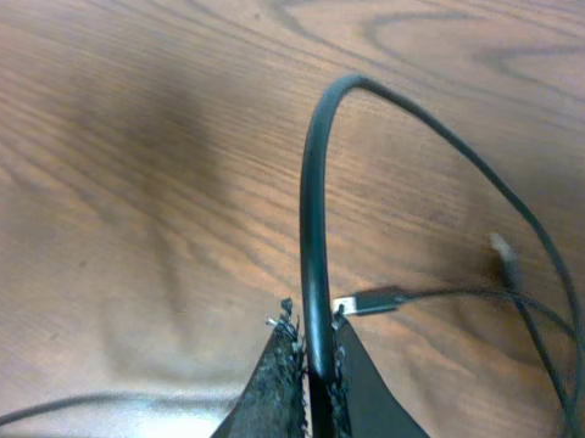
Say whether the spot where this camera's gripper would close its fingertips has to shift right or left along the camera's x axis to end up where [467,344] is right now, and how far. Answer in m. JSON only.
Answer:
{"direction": "right", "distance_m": 0.110}

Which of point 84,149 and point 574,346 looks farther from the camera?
point 84,149

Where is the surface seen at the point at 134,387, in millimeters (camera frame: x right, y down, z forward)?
(-104, 112, 262)

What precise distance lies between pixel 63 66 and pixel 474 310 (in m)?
0.411

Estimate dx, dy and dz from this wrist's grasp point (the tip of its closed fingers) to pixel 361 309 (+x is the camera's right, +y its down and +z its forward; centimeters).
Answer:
(4.4, 2.6, 16.8)

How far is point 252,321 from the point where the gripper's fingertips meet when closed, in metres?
0.180

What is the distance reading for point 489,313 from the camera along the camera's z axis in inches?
9.97

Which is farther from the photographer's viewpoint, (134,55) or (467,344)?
(134,55)

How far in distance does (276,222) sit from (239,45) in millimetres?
178

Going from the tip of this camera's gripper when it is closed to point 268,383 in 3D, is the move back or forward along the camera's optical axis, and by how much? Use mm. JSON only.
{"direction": "back", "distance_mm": 23}

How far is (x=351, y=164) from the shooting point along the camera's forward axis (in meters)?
0.303

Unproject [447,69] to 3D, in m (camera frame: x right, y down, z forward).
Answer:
(0.130, -0.125, 0.325)

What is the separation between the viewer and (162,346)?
27.0 cm

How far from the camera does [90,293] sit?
0.949 ft

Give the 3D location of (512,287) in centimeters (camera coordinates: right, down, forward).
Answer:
(14.5, 4.5, 25.7)

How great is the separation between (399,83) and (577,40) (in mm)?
154

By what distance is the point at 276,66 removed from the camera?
1.137 feet

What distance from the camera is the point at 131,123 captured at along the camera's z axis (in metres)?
0.341

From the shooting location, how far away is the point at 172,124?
13.22 inches

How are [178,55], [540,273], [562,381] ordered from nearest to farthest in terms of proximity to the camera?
1. [562,381]
2. [540,273]
3. [178,55]

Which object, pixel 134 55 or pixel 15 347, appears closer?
pixel 15 347

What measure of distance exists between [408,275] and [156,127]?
23.7 centimetres

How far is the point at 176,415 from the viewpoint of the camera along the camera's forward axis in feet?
0.830

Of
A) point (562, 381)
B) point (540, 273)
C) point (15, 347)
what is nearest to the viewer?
point (562, 381)

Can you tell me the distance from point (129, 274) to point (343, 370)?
0.255 meters

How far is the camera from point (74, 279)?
29.5cm

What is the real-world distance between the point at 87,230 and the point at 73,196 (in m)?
0.035
